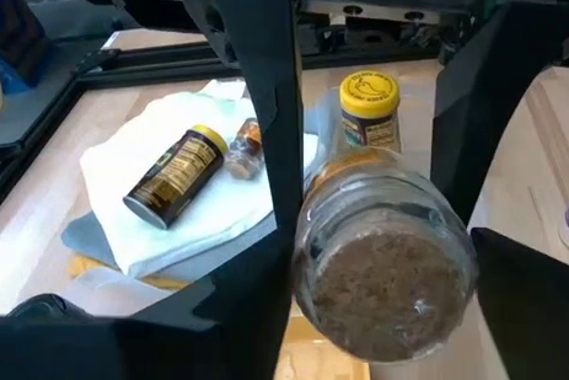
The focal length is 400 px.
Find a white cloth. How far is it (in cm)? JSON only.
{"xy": [230, 205], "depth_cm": 39.9}
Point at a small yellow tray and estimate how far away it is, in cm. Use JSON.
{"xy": [315, 368], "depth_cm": 29.5}
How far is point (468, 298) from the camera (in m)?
0.082
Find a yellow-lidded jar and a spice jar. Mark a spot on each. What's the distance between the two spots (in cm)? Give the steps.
Yellow-lidded jar: at (370, 86), depth: about 32.5 cm
Spice jar: at (384, 262), depth: about 7.6 cm
Difference in the image plane: about 9.1 cm
Depth difference = 32.5 - 7.6 = 24.9 cm
Straight-line distance = sqrt(difference in the image plane^2 + depth difference^2) = sqrt(9.1^2 + 24.9^2) = 26.5 cm
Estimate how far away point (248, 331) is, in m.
0.070
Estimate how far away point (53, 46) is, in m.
2.629
